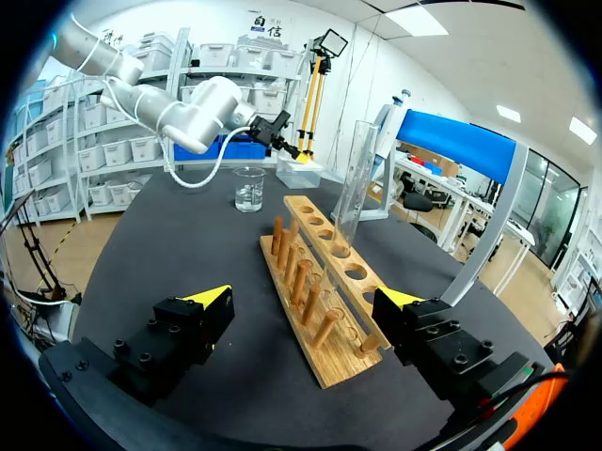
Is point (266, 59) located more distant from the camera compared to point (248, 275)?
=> Yes.
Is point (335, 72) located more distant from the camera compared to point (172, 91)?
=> Yes.
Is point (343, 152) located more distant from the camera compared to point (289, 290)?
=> Yes.
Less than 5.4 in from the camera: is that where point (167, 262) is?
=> No.
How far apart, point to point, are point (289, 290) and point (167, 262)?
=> Approx. 7.3 in.
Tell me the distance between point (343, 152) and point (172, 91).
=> Approx. 90.5 in.
